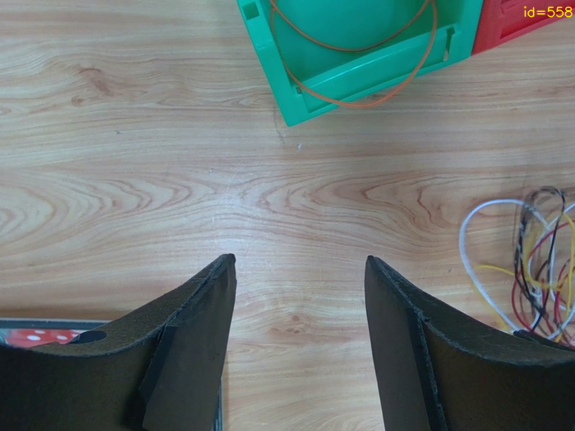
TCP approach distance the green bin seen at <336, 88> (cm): 12.6
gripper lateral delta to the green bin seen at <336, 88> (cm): right 2.0
